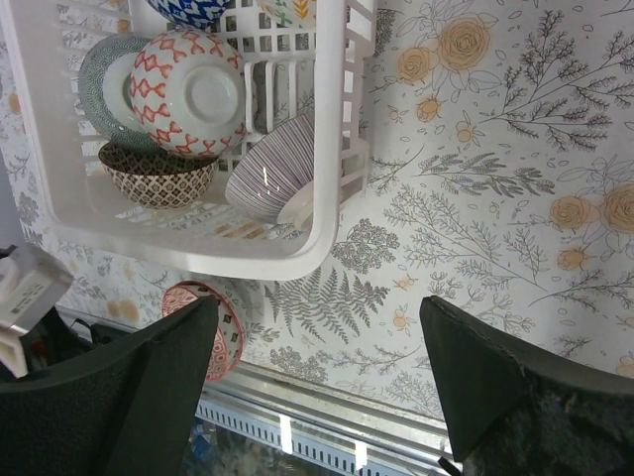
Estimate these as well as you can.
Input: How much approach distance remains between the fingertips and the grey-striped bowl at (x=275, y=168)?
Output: 0.143 meters.
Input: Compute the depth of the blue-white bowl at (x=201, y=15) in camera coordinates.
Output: 0.376 meters.
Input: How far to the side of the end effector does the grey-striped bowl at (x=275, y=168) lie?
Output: Left: 0.032 meters.
